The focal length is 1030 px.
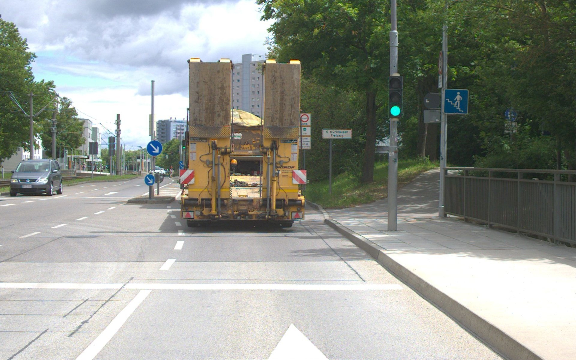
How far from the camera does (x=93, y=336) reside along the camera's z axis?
9.06 metres

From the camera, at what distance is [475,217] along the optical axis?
73.2 ft

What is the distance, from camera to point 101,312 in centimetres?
1038

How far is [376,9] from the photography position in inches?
1320

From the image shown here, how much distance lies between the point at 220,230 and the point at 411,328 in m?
12.6

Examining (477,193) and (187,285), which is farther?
(477,193)

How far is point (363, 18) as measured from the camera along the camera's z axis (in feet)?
108

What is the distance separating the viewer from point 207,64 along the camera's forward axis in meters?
20.1

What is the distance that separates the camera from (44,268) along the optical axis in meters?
14.5

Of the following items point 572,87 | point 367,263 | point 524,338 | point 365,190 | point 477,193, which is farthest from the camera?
point 365,190

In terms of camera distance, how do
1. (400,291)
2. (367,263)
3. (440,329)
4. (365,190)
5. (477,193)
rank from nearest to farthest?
(440,329), (400,291), (367,263), (477,193), (365,190)

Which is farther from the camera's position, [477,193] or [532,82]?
[477,193]

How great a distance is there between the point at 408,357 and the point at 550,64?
43.9 feet

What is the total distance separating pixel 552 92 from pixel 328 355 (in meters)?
13.4

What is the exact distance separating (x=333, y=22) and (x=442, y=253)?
19425 mm

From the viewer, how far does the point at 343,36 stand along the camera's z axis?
113ft

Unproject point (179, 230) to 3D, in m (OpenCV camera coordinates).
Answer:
(-2.26, 1.13, 21.71)

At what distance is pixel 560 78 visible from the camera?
20242 mm

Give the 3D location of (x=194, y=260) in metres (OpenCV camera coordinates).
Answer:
(-1.39, 1.28, 15.67)

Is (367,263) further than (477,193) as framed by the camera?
No

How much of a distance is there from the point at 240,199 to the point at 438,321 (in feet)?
35.6

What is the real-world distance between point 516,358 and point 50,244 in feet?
39.1

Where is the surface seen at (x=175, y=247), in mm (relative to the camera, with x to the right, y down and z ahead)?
(-1915, 1220, 17715)
